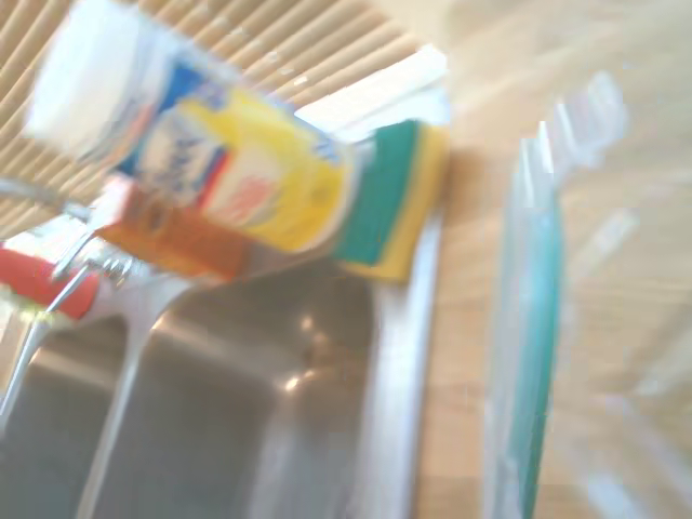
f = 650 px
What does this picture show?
A blurry, tilted view of a metal kitchen sink with cleaning supplies along its edge, next to a wooden countertop with a clear and teal object at the right.

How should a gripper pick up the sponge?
Squeeze it gently across its two broad faces, taking care not to bump the things beside it.

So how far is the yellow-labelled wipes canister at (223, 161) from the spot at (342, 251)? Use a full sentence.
Taking depth into account, the yellow-labelled wipes canister at (223, 161) and the spot at (342, 251) are 99mm apart.

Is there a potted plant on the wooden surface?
No, none is visible.

